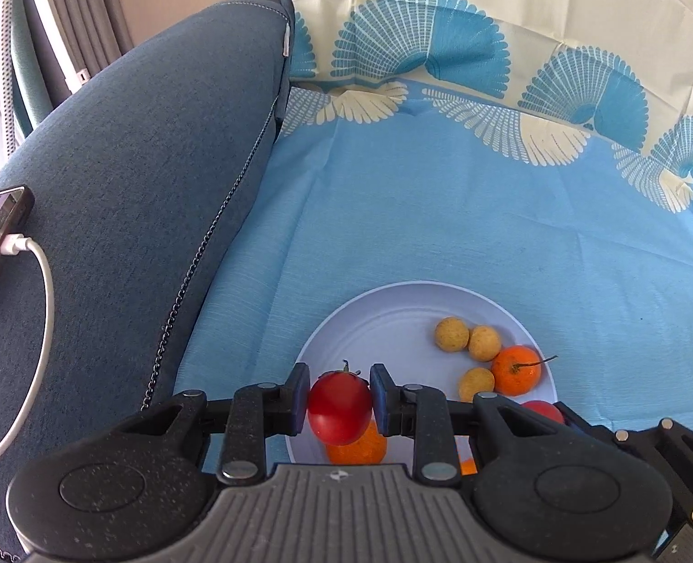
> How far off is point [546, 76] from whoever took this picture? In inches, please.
14.8 in.
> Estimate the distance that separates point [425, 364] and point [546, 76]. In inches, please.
18.3 in.
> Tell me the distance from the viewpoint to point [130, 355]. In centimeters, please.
18.1 cm.
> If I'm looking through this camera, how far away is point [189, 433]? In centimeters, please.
7.1 cm.
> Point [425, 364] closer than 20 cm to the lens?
No.
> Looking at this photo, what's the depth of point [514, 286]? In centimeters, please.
29.0 cm.
